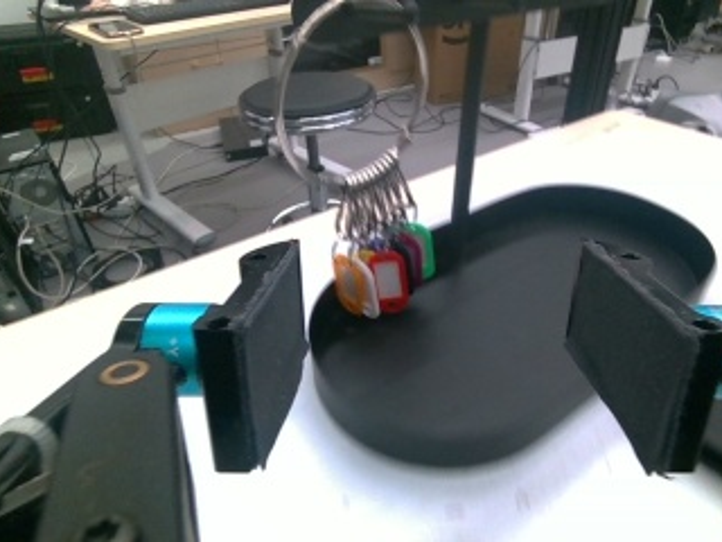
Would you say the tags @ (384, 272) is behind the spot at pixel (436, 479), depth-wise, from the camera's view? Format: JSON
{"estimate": true}
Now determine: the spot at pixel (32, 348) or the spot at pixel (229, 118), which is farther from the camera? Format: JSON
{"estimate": "spot at pixel (229, 118)"}
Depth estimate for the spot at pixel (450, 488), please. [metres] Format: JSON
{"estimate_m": 0.227}
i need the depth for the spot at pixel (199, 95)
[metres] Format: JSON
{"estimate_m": 1.670}
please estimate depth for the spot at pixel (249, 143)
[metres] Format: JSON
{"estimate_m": 2.115}
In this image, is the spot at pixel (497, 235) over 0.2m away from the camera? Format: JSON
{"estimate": true}
